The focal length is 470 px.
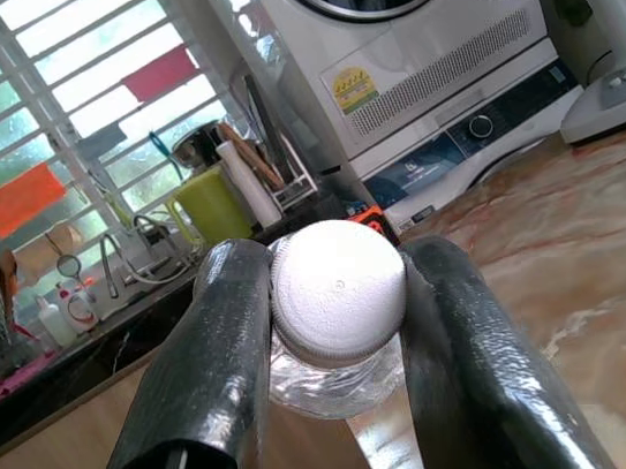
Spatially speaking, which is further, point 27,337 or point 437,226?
point 27,337

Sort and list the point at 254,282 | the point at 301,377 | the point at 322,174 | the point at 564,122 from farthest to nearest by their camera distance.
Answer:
the point at 322,174
the point at 564,122
the point at 301,377
the point at 254,282

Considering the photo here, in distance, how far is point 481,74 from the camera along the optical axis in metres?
0.986

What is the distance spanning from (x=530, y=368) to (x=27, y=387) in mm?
1232

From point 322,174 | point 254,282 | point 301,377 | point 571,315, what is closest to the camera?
point 254,282

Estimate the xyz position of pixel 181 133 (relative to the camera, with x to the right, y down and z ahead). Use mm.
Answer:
(-411, -318, 1459)

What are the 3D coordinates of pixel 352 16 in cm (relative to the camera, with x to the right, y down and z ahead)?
(7.9, -43.7, 93.9)

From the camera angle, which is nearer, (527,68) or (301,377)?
(301,377)

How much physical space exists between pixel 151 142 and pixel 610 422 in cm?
144.1

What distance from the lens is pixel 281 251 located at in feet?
0.314

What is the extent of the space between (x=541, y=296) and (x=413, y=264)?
0.321 metres

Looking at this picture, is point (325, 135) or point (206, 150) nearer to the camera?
point (325, 135)

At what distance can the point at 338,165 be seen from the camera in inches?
42.48

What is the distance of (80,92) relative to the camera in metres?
1.424

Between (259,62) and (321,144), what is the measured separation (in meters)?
0.279

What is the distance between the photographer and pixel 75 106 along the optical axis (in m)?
1.424

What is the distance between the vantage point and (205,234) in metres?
1.157

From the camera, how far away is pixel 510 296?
392 mm

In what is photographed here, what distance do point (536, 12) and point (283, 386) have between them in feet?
3.682

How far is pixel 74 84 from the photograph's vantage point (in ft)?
4.657

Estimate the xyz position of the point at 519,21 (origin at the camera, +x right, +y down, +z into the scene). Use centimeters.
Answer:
(43.3, -44.8, 98.6)

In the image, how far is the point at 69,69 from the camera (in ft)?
4.636

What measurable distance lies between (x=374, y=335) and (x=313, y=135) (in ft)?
3.555
